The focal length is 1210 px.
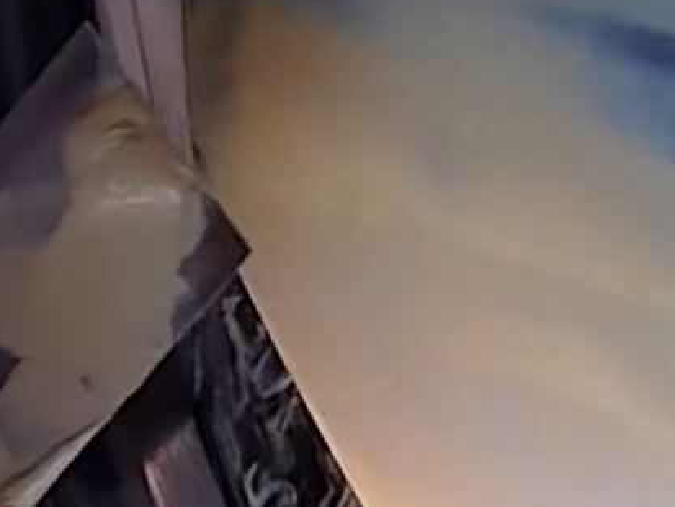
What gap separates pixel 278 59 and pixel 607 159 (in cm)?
10.0

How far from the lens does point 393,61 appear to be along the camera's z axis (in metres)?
0.36

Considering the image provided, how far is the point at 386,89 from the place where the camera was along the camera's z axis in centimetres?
36.3

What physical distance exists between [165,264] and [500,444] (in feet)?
0.47

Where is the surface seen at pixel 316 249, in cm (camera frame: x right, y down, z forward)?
(-0.7, -0.1, 36.6)

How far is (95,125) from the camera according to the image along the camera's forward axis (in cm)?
27.3

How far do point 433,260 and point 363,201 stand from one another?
0.03 meters

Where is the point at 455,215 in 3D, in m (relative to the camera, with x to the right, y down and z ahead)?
(0.034, -0.011, 0.360)

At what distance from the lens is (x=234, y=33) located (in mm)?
375

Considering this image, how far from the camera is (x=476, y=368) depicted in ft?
1.19

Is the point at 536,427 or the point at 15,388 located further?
the point at 536,427

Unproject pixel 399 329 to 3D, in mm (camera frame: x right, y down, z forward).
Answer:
(18, 22, 365)

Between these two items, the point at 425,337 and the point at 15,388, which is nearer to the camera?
the point at 15,388

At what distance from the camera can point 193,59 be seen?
1.269 ft

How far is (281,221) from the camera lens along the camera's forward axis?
0.37 metres

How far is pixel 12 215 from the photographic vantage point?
0.928 ft

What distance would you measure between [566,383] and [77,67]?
16.8 centimetres

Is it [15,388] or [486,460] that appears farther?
[486,460]

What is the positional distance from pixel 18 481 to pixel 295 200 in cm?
13.6

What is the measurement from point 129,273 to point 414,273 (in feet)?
0.39

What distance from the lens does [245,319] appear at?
1.574ft
